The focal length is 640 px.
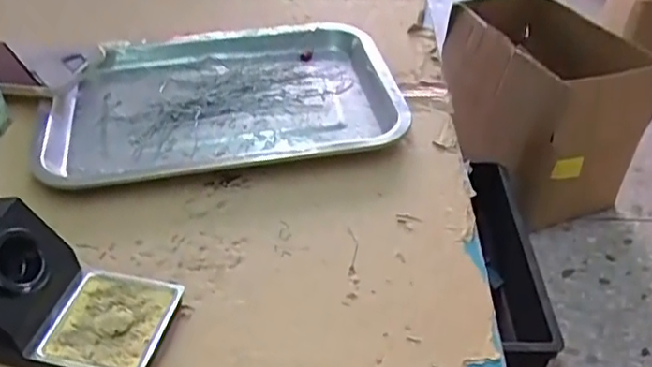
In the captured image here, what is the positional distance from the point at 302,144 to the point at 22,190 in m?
0.219

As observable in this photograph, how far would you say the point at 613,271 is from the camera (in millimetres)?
1426

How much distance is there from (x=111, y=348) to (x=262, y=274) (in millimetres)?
110

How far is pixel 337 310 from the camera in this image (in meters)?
0.415

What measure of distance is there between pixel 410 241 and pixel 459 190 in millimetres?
70

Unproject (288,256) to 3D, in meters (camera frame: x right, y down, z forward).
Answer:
(-0.027, 0.051, 0.449)

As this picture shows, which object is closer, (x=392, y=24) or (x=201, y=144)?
(x=201, y=144)

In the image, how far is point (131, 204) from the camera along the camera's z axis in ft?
1.591

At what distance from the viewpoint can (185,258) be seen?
0.449m

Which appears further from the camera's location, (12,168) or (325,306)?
(12,168)

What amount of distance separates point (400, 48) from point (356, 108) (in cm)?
11.3

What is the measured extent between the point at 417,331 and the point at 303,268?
91mm

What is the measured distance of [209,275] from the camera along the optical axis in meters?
0.436

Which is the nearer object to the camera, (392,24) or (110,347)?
(110,347)

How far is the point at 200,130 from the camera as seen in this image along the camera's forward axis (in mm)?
549

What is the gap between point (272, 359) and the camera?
15.35 inches

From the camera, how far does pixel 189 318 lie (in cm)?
41.0

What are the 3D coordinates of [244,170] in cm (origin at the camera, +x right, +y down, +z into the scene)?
(-6.4, -1.0, 50.3)

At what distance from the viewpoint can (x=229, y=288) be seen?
0.432 m

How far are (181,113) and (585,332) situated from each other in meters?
1.048

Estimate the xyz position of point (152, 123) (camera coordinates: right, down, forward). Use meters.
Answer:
(-0.151, -0.052, 0.553)

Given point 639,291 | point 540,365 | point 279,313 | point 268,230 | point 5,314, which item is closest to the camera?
point 5,314

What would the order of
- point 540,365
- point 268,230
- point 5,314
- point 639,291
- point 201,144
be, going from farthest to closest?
point 639,291, point 540,365, point 201,144, point 268,230, point 5,314
